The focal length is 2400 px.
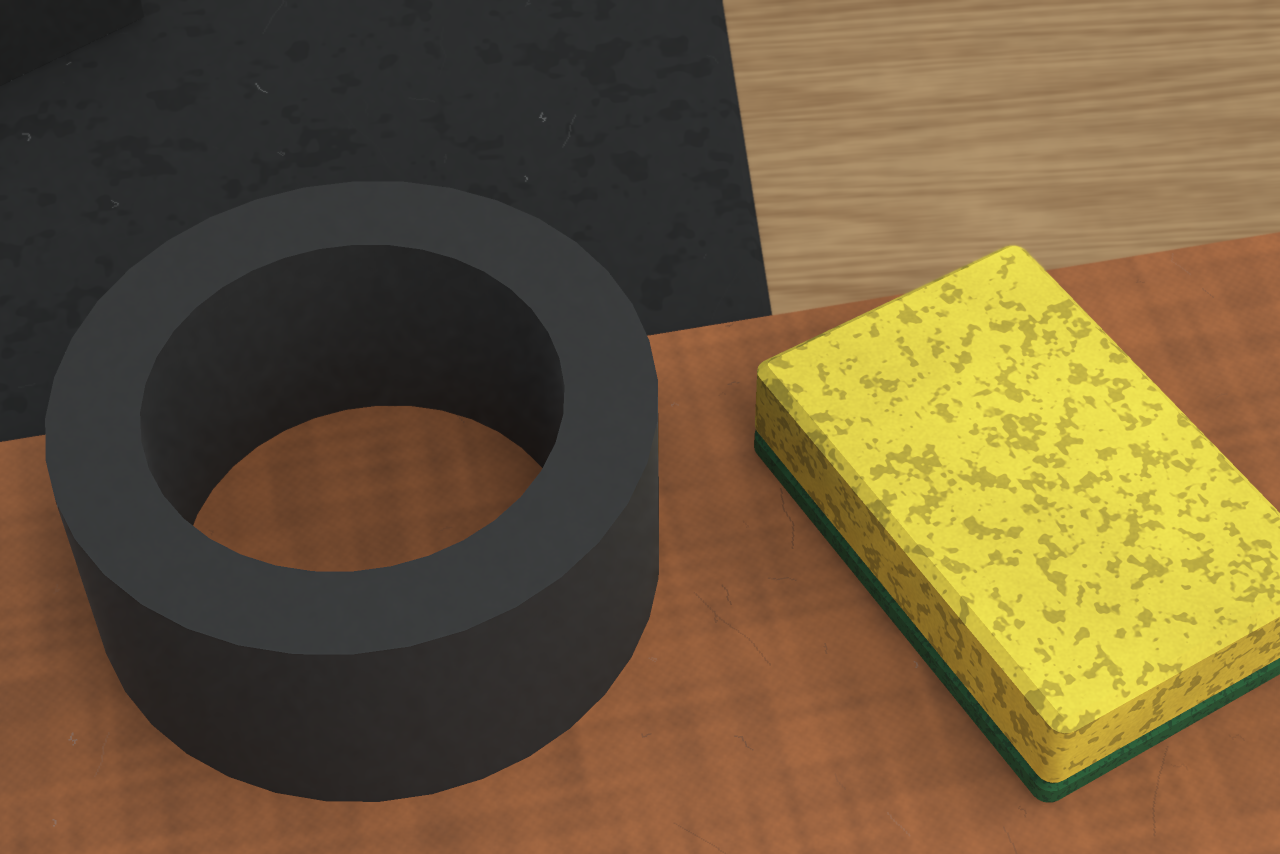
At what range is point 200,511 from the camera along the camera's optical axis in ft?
1.562

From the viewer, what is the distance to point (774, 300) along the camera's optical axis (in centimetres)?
176.9

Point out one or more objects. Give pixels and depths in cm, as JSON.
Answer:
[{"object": "sponge", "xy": [1030, 516], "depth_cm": 44.0}]

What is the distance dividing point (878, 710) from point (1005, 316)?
0.272 ft

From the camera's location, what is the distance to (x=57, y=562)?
46.9 centimetres

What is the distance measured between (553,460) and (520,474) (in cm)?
6.0

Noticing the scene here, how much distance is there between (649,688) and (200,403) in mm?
102

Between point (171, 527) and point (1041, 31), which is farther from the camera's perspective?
point (1041, 31)

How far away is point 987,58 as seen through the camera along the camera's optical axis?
6.332 feet

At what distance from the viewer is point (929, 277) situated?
1.782 m

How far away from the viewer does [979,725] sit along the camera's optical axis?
44.1 cm

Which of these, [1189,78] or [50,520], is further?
[1189,78]

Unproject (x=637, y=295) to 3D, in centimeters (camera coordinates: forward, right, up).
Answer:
(51.5, -0.1, 2.8)

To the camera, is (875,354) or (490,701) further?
(875,354)

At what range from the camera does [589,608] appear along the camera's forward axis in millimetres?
422

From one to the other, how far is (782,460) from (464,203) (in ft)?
0.261

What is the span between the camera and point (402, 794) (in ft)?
1.423

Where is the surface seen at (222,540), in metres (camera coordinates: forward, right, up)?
(0.472, -0.082, -0.022)
